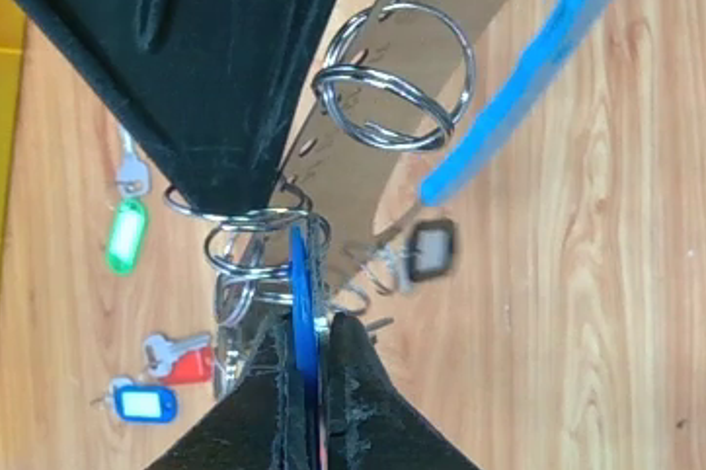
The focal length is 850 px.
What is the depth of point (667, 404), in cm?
35.7
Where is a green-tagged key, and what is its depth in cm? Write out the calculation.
Location: (131, 211)
Edges: (118, 274), (136, 198)
Size in pixels = √((136 − 118)² + (274 − 198)²) = 78 px
Physical size ≈ 4.8 cm
Depth = focal length × physical size ÷ size in pixels = 850 × 4.8 ÷ 78 = 52.3 cm
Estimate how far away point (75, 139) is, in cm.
52.1
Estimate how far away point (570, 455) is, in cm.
38.1
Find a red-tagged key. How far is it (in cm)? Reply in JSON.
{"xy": [188, 369], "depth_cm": 48.8}
